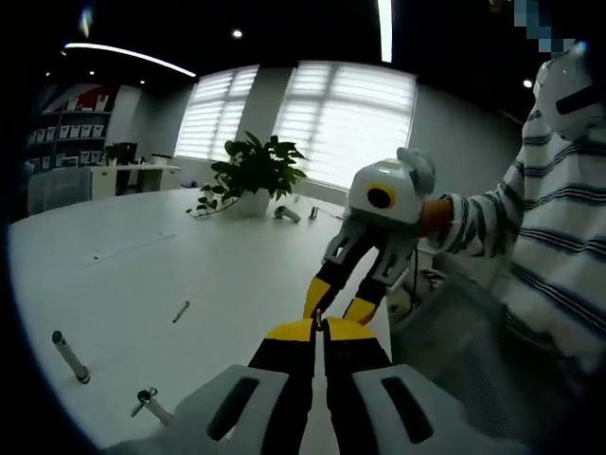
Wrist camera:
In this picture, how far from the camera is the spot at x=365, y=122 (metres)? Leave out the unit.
2.22
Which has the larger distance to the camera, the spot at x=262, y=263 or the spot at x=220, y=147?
spot at x=220, y=147
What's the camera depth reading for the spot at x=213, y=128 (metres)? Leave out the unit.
2.78
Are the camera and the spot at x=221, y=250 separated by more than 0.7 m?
no
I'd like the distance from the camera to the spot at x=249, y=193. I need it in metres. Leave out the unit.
0.77
